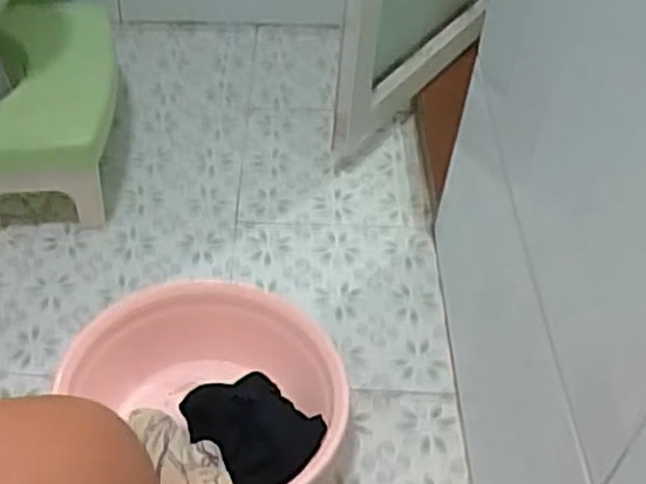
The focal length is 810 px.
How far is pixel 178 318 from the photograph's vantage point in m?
1.004

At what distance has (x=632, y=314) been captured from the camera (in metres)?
0.927

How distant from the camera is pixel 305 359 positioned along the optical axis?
949 millimetres

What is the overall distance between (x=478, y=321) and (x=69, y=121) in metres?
0.642

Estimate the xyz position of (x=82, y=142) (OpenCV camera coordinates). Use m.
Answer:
(-0.340, -0.141, 1.124)

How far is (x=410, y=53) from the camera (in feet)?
4.448

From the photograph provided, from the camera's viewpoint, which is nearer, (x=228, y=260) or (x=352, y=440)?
(x=352, y=440)

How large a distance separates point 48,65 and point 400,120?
62.0 centimetres

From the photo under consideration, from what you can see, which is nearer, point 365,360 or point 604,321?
point 604,321

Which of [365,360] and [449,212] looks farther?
[449,212]

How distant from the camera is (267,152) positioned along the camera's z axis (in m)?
1.356

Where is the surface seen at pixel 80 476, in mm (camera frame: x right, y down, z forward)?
(-119, 115, 384)

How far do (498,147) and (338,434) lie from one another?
0.490 metres

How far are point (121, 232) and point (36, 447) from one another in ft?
2.907

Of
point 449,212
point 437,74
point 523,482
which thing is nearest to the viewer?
point 523,482

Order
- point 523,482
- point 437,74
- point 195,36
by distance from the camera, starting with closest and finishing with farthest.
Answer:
point 523,482
point 437,74
point 195,36

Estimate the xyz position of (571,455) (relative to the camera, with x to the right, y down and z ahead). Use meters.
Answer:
(0.256, 0.222, 0.863)

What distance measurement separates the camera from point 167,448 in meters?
0.875

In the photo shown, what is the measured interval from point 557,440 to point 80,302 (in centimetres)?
65.9

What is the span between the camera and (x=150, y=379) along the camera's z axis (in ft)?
3.253

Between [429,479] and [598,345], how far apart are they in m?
0.244

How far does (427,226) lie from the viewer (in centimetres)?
125.5

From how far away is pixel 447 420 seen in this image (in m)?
0.990
